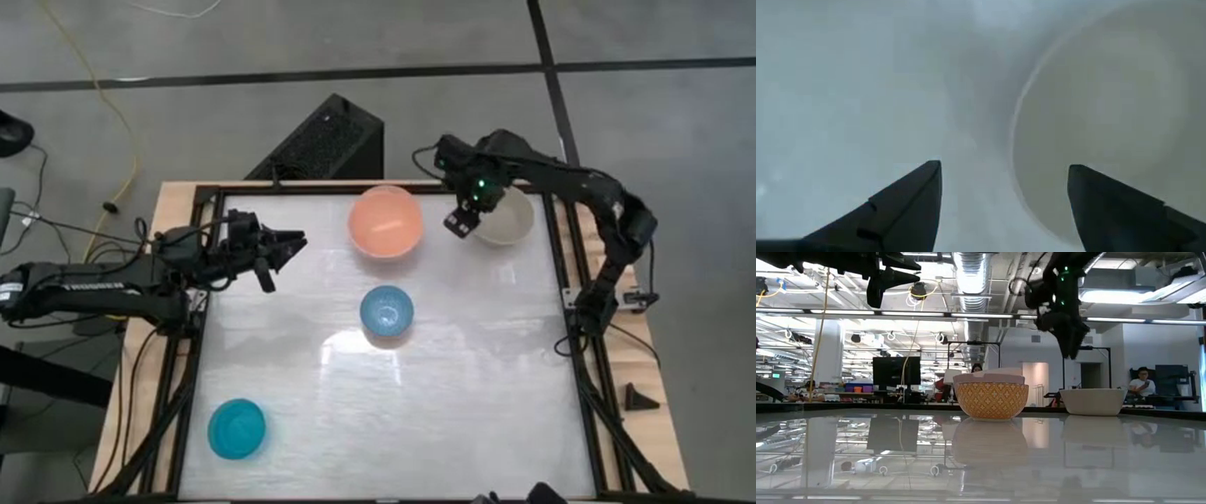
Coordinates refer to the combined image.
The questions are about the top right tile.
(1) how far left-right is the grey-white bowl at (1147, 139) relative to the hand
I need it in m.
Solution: Right: 0.116 metres
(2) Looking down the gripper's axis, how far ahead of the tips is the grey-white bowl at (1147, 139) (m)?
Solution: Around 0.122 metres
